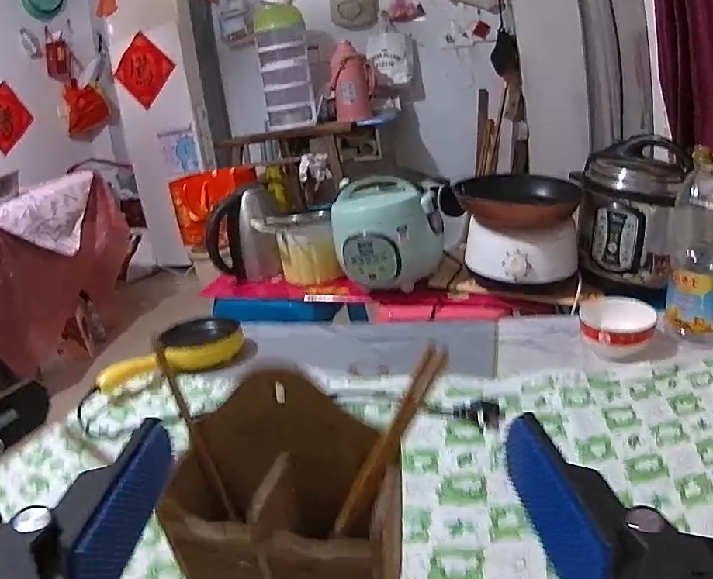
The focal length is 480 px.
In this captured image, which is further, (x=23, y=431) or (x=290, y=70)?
(x=290, y=70)

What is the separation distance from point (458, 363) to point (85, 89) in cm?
290.5

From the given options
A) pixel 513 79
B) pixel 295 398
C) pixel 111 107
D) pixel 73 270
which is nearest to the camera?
pixel 295 398

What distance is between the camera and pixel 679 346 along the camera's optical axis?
0.577 m

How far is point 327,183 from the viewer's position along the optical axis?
6.859ft

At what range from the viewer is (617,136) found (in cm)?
192.4

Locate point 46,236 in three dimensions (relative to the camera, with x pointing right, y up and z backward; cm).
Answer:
(-114.5, 19.9, -149.8)

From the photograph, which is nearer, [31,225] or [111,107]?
[31,225]

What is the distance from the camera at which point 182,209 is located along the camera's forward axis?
2084mm

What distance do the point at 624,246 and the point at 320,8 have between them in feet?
6.845

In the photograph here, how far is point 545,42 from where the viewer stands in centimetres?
183.7

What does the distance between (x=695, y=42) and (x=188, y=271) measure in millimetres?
2653

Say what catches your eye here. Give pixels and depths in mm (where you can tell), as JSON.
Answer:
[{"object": "green-checked tablecloth", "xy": [634, 480], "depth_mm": 372}, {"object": "brown wooden utensil holder", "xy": [292, 527]}]

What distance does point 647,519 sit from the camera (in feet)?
0.250

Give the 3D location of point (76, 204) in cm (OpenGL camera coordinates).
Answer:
(-111.7, 34.5, -165.7)

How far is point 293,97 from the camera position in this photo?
207.5 cm

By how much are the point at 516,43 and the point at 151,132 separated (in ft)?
6.389

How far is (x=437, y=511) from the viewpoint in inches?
15.41
